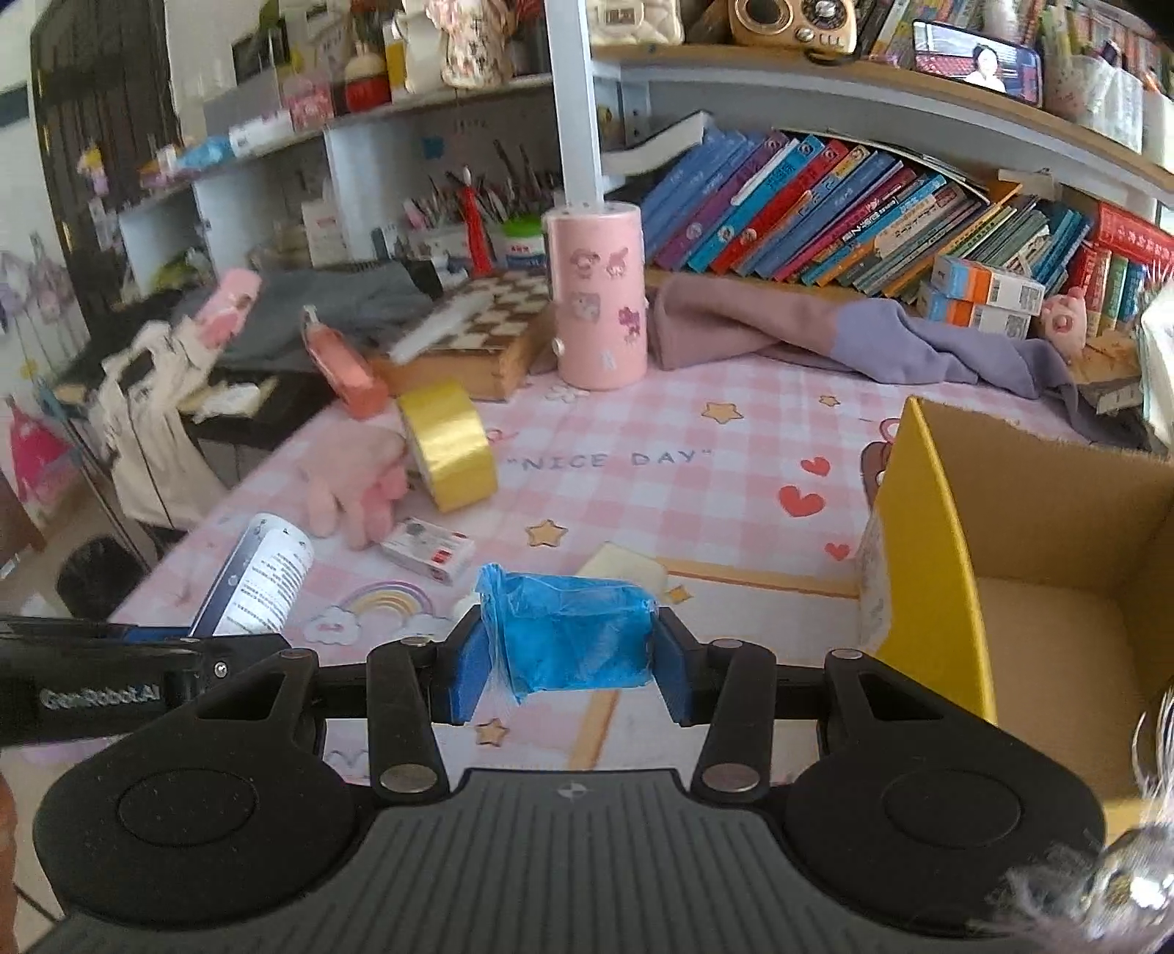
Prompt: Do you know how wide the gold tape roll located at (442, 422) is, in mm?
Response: Around 47 millimetres across.

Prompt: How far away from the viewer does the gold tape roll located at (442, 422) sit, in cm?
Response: 33.7 centimetres or so.

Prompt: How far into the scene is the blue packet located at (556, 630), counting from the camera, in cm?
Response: Roughly 12.6 centimetres.

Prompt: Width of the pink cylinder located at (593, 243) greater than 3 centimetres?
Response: Yes.

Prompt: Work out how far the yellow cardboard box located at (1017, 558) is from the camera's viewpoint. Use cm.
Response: About 25.7 centimetres from the camera.

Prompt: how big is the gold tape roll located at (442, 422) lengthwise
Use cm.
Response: It measures roughly 8.3 centimetres.

